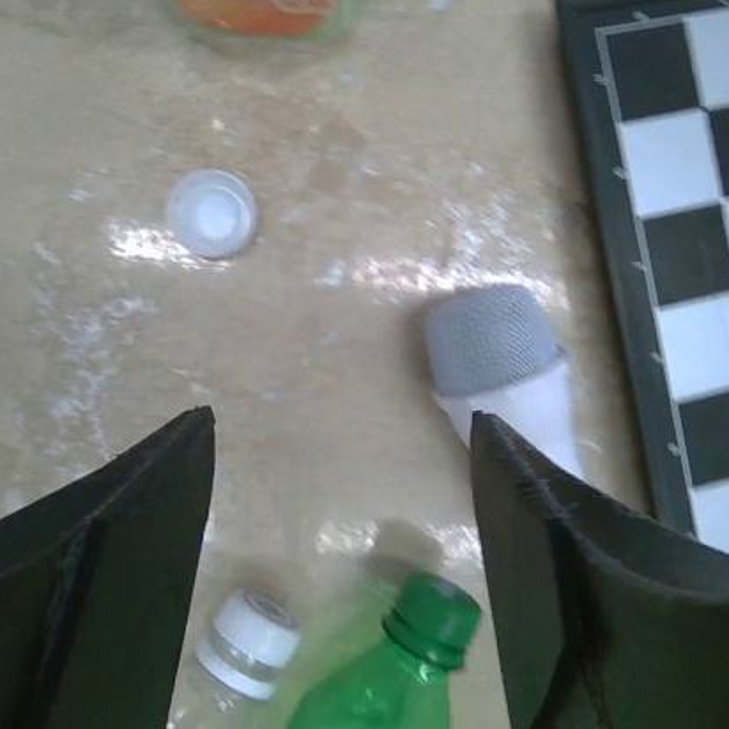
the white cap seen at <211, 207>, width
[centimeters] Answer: I'd say 3.2 centimeters.
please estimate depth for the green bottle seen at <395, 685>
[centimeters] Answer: I'd say 23.3 centimeters.
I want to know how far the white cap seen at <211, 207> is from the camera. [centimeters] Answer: 24.9 centimeters or so.
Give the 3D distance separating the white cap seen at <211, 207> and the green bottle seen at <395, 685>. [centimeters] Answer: It's about 17.8 centimeters.
